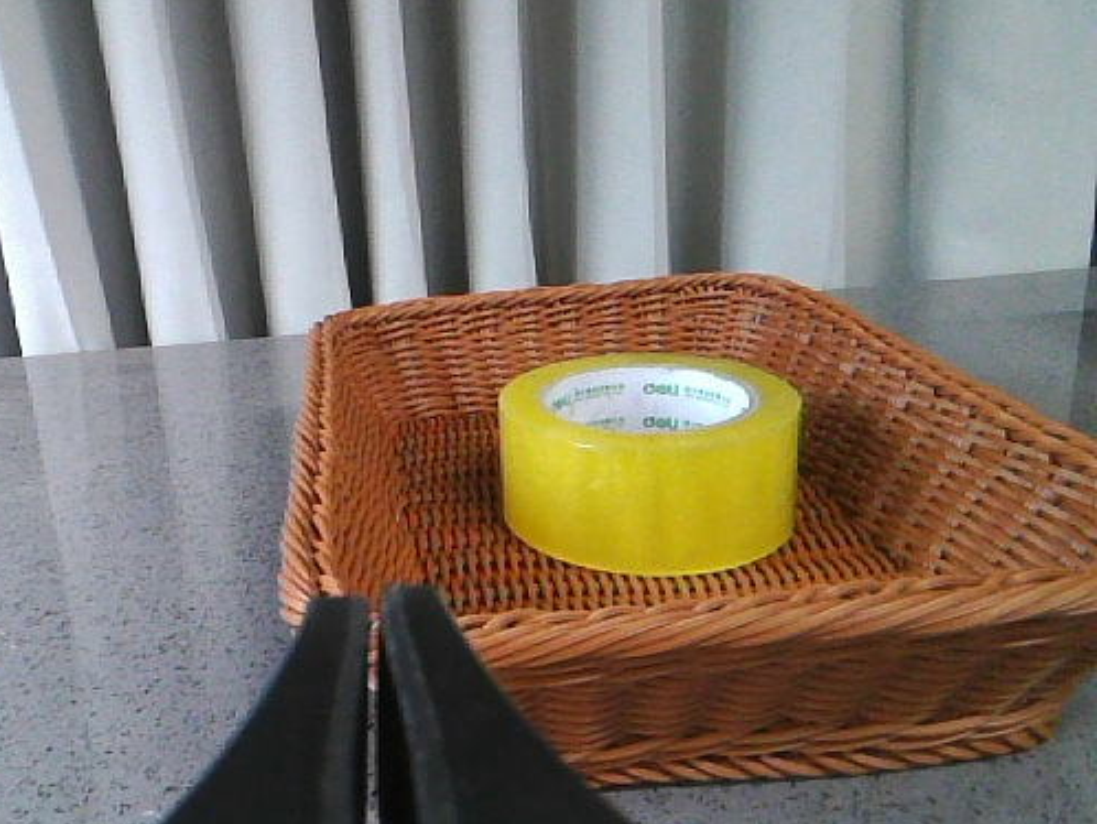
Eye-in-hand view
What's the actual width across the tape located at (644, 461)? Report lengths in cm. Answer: Close to 10.6 centimeters.
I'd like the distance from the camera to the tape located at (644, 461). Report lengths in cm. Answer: That's 37.0 centimeters.
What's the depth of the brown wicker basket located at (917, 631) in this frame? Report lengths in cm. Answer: That's 25.4 centimeters.
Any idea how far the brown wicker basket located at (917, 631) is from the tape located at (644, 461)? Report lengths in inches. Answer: Approximately 4.9 inches.
